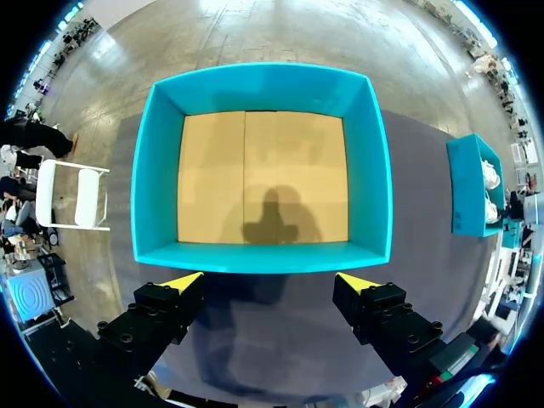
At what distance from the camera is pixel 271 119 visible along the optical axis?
13.47 inches

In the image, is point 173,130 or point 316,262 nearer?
point 316,262

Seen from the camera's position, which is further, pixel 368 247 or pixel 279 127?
pixel 279 127

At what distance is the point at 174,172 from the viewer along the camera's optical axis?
1.069ft

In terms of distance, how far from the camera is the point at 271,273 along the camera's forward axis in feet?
0.680

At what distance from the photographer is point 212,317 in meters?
0.344

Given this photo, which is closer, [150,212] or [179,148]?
[150,212]

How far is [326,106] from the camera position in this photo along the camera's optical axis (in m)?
0.311

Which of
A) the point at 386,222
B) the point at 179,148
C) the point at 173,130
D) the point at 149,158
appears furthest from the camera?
the point at 179,148

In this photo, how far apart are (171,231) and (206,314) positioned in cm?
20.8

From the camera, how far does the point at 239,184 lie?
13.44 inches

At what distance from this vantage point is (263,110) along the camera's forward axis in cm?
34.0

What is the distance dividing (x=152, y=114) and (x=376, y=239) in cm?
41.2

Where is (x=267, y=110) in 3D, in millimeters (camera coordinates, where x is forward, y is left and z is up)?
(340, 7, 207)

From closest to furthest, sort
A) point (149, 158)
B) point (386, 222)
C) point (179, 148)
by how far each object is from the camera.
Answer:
1. point (386, 222)
2. point (149, 158)
3. point (179, 148)

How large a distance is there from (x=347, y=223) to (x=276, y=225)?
0.474 ft

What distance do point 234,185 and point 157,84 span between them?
24.9cm

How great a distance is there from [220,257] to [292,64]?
1.014ft

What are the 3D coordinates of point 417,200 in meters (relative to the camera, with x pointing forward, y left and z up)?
(0.349, -0.378, 0.021)

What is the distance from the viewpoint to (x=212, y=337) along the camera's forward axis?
0.343 meters

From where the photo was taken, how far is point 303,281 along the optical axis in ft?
1.132

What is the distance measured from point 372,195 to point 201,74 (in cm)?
33.7

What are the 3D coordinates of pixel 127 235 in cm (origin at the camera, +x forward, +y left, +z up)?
(34.4, 36.2, -6.8)
